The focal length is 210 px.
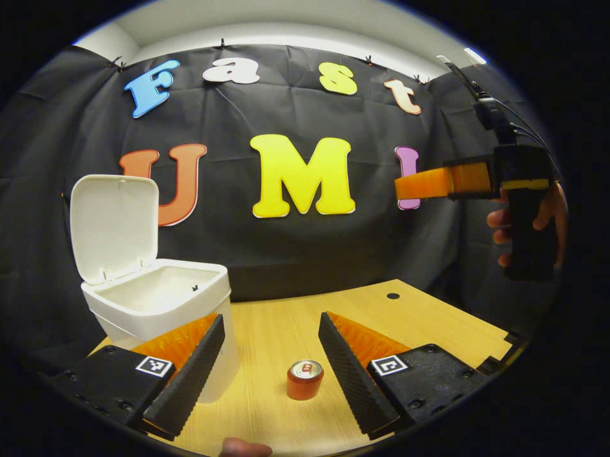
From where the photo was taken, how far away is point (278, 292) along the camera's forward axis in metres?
0.675

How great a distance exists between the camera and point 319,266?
68.3 cm

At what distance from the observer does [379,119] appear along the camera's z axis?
0.711 metres

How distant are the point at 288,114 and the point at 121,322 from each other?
761 millimetres

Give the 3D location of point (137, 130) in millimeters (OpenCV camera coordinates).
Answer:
(-569, -410, 449)

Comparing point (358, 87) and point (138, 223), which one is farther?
point (358, 87)

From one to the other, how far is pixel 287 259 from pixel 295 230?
4.35 inches

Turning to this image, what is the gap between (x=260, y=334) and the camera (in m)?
0.479

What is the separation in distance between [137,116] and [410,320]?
1.219 meters

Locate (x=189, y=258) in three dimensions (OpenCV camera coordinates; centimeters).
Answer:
(-35.2, 10.2, 54.0)

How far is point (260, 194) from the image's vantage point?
58.3 cm

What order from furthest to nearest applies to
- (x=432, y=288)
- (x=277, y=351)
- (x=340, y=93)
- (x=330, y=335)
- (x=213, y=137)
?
(x=432, y=288)
(x=340, y=93)
(x=213, y=137)
(x=277, y=351)
(x=330, y=335)

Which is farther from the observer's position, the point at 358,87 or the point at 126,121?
the point at 358,87

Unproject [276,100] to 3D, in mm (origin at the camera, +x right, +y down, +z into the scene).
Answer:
(-82, -528, 594)

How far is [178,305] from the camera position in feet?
0.591

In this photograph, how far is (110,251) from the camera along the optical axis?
0.211 metres

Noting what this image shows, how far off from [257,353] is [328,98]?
0.991m

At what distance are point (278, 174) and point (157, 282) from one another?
47.0 cm

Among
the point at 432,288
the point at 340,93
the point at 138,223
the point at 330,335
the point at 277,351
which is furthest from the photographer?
the point at 432,288

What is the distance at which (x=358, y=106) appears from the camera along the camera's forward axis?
686mm

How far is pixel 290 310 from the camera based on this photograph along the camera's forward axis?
0.614 metres

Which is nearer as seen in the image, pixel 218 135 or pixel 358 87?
pixel 218 135

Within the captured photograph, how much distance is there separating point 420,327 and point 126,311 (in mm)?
657
